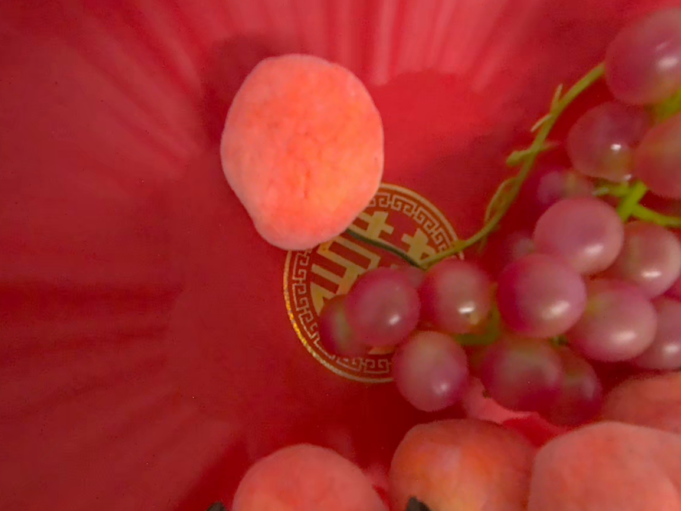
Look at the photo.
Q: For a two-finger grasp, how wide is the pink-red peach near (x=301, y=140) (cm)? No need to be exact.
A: 4 cm.
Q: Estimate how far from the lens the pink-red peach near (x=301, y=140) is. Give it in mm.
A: 89 mm.
